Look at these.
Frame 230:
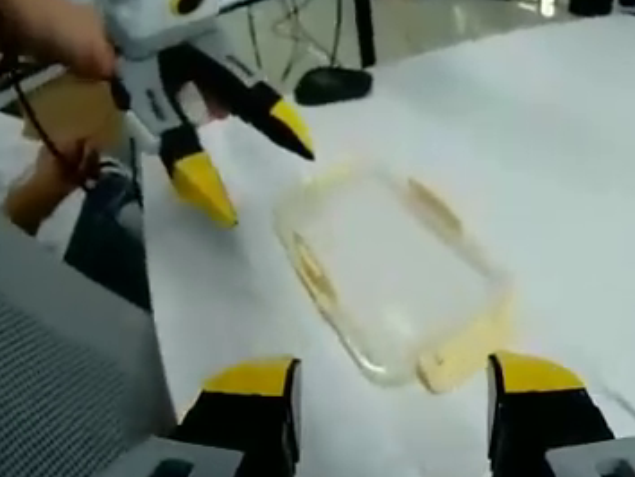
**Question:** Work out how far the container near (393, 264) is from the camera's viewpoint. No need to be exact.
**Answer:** 0.26 metres.

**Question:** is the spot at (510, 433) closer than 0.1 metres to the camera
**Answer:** Yes.

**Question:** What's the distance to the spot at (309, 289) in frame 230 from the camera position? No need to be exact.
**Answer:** 0.26 metres.

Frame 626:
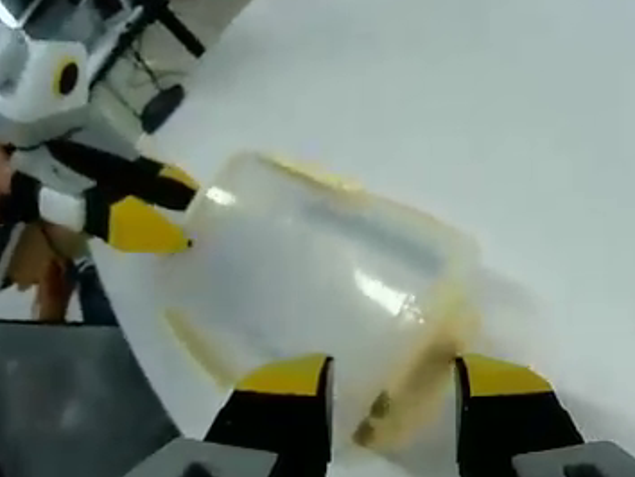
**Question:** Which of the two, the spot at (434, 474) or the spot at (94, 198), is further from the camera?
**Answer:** The spot at (94, 198).

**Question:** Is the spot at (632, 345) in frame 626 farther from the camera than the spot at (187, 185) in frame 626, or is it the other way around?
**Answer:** The spot at (187, 185) in frame 626.

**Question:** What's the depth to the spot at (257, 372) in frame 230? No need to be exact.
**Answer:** 0.10 metres.

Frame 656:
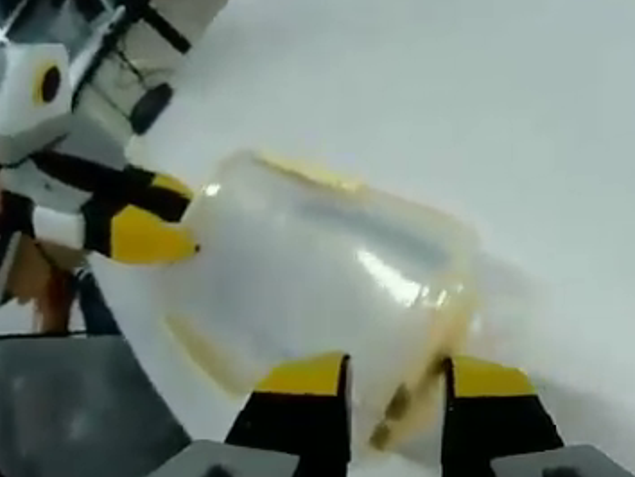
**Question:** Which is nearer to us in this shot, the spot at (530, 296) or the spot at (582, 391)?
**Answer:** The spot at (582, 391).

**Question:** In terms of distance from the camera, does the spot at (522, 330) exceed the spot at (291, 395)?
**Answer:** Yes.

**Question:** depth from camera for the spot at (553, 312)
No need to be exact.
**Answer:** 0.16 metres.

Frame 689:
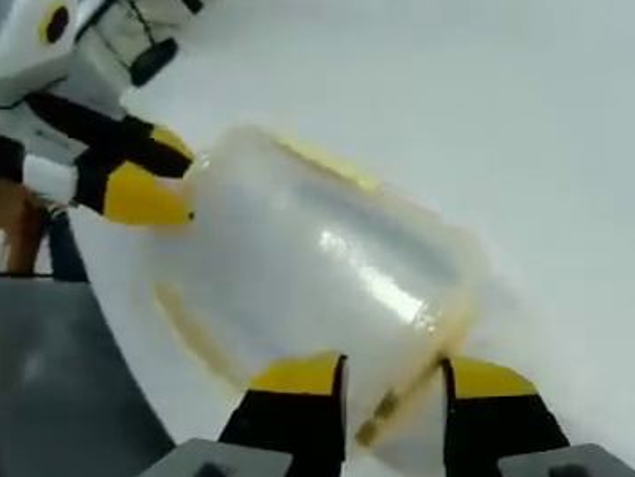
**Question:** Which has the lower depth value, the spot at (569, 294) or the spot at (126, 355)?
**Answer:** The spot at (569, 294).

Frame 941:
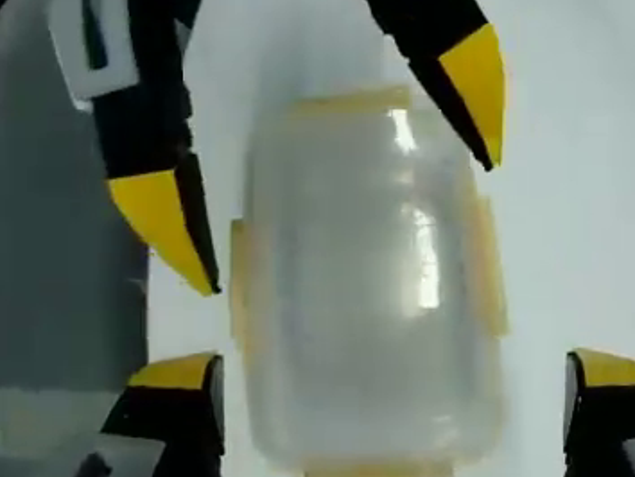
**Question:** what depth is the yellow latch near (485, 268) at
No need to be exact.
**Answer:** 0.21 metres.

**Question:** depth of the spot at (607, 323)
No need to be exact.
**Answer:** 0.18 metres.

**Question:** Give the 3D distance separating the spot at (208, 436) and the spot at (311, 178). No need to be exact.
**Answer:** 0.19 metres.

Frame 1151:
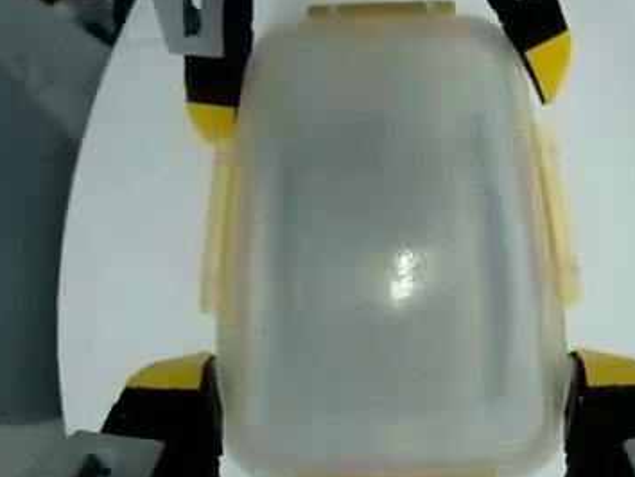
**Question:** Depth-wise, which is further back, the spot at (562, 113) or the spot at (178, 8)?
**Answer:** The spot at (562, 113).

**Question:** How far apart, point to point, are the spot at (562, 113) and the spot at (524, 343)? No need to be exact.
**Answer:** 0.15 metres.

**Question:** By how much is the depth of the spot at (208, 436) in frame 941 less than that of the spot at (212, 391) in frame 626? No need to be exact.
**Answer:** 0.19 metres.

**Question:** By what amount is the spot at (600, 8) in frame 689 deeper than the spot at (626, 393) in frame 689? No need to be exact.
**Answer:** 0.08 metres.

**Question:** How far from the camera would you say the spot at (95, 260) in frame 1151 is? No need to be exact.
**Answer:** 0.21 metres.

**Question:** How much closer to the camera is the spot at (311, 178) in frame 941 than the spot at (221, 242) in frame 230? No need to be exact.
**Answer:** 0.06 metres.

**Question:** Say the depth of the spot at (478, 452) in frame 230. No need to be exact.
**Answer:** 0.16 metres.

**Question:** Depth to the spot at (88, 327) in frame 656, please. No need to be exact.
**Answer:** 0.69 metres.

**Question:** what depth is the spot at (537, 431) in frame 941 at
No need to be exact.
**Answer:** 0.18 metres.

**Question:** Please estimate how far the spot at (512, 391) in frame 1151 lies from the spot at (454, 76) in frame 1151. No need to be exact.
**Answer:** 0.12 metres.

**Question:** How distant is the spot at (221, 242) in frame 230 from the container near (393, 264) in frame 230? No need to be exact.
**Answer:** 0.14 metres.

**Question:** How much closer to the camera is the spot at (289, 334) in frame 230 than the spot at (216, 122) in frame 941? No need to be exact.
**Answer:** 0.04 metres.

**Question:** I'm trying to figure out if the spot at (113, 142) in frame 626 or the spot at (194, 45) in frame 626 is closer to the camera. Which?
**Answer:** The spot at (113, 142) in frame 626.

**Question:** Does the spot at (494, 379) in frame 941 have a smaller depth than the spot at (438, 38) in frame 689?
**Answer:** Yes.

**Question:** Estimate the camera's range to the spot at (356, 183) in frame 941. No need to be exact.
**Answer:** 0.24 metres.

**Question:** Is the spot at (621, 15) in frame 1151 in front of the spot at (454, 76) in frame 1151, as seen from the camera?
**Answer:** No.

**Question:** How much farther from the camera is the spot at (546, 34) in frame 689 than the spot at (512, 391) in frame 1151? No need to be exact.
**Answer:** 0.12 metres.

